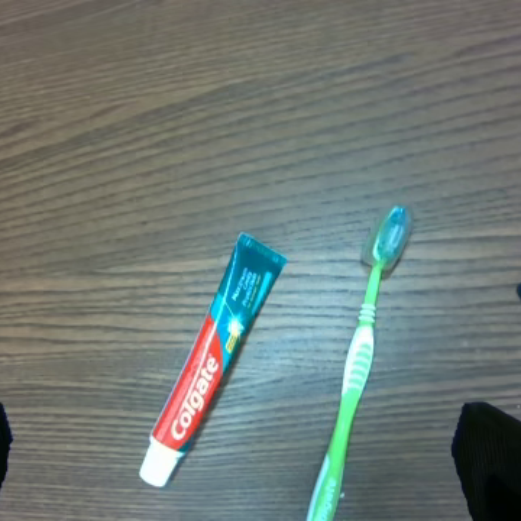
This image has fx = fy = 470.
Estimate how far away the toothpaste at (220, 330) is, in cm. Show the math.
Real span ≈ 14.6 cm
Edges: (146, 480), (264, 245)
Apparent span = √((264 - 146)² + (480 - 245)²) = 263 px
Distance = focal length · real span / apparent span = 470 · 14.6 / 263 = 26.1 cm
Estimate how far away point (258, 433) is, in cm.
26.1
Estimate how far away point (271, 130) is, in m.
0.302
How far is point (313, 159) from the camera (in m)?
0.291
